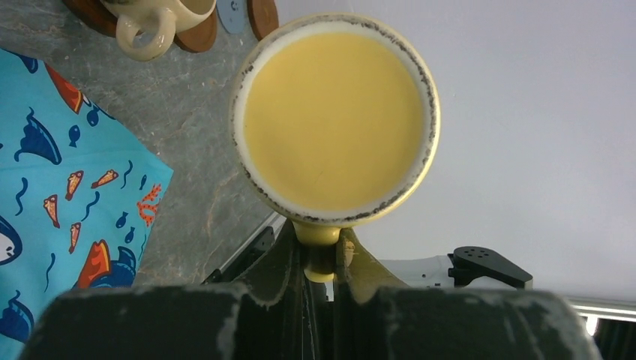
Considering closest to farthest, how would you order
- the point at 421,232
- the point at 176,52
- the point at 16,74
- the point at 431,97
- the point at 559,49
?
the point at 431,97
the point at 16,74
the point at 176,52
the point at 559,49
the point at 421,232

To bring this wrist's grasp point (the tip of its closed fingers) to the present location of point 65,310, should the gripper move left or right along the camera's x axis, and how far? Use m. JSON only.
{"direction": "left", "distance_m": 0.024}

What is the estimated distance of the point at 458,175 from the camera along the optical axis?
71.0 cm

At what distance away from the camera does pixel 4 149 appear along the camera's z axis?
0.202 metres

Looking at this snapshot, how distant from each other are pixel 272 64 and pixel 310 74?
0.035 feet

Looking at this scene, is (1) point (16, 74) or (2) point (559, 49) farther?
(2) point (559, 49)

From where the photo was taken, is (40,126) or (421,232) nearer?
(40,126)

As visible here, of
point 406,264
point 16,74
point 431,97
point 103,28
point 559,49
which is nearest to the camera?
point 431,97

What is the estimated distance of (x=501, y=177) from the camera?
68.9 centimetres

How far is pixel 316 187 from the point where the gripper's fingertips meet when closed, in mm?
64

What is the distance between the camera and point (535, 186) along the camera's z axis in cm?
67.8

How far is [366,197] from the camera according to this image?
0.086 meters

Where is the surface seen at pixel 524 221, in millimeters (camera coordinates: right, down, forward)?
(445, 89, 709)

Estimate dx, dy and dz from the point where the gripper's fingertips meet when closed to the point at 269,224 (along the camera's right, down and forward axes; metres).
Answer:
(-0.106, 0.070, 0.508)

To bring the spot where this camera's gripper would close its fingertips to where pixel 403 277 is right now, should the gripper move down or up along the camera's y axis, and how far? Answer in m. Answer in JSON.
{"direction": "down", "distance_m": 0.122}

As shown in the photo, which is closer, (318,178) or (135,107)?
(318,178)

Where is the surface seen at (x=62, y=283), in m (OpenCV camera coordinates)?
(-0.198, 0.078, 0.244)

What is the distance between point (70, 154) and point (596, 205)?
0.865 meters

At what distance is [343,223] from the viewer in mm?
87

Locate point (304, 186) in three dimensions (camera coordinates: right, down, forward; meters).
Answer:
(-0.005, 0.001, 0.087)

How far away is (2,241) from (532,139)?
77.6 centimetres

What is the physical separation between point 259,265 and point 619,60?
76.4 cm

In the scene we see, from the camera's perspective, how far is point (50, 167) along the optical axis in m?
0.226

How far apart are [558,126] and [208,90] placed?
64.9cm

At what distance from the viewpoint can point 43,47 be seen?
10.34 inches

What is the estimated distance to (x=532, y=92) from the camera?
0.621 metres

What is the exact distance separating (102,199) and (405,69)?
278 millimetres
